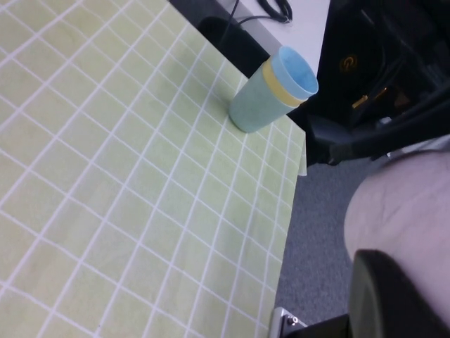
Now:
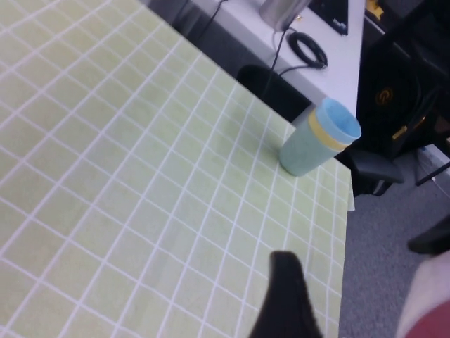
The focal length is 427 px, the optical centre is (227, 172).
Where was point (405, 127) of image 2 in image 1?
[366, 97]
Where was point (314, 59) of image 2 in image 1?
[278, 10]
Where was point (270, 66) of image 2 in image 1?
[229, 12]
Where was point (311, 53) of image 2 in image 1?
[275, 3]
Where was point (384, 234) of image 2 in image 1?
[335, 205]
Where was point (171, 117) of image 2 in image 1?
[103, 50]
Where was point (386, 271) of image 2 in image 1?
[334, 241]
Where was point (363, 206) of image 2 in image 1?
[319, 176]
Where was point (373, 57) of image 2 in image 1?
[340, 21]
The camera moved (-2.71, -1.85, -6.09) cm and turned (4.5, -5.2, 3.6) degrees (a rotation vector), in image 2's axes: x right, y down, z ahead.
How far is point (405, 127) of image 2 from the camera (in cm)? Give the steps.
Same point in image 1: (366, 97)
Lens distortion: small
Without the rotation = (366, 97) rotated by (-4.5, 5.2, -3.6) degrees = (404, 119)
Disparity in y = 119 - 127 = -8 px, too small to triangulate
Depth by eye: about 128.2 cm
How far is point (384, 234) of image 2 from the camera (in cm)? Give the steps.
Same point in image 1: (335, 205)
Lens distortion: small
Without the rotation = (335, 205) rotated by (-4.5, 5.2, -3.6) degrees = (381, 232)
Disparity in x = 381 - 384 = -3 px, too small to triangulate
Depth by eye: about 223.3 cm
